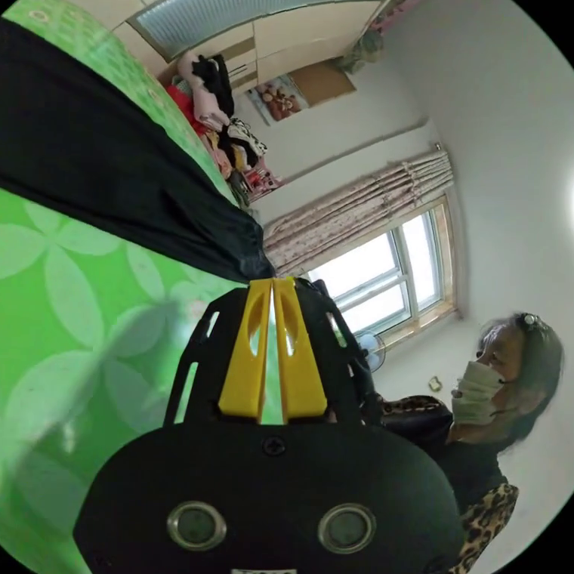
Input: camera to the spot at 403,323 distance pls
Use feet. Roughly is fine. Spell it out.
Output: ten feet
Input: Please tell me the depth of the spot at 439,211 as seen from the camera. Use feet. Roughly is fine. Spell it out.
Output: seven feet
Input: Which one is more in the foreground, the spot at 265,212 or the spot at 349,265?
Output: the spot at 265,212
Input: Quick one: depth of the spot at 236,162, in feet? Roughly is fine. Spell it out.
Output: five feet
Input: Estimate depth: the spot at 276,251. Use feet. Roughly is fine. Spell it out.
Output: six feet
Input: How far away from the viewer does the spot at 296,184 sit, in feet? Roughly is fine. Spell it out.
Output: six feet
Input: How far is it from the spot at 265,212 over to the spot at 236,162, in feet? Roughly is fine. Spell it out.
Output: two feet
